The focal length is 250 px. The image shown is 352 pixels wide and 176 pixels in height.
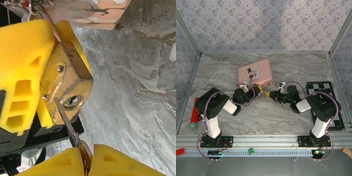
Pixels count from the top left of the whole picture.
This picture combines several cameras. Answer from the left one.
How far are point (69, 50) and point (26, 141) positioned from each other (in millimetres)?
79

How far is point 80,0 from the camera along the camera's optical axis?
140 millimetres

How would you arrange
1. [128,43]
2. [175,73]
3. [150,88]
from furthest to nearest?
1. [128,43]
2. [150,88]
3. [175,73]

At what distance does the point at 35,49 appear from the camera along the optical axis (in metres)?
0.115

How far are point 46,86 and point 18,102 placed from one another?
0.070 ft

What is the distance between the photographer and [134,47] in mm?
221

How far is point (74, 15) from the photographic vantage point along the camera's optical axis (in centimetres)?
18.2

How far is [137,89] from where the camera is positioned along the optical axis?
0.702 ft

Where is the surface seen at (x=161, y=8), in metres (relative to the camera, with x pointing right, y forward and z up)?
(0.055, 0.186, 0.059)

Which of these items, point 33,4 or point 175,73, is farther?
point 175,73

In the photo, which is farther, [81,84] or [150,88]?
[150,88]

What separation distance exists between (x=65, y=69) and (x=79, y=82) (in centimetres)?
1.0

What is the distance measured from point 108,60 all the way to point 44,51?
162 mm

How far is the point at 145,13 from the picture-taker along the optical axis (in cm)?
20.6

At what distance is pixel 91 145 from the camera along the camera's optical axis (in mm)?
305

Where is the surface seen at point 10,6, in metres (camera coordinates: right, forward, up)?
(-0.048, 0.153, 0.051)

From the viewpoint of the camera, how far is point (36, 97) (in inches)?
5.27
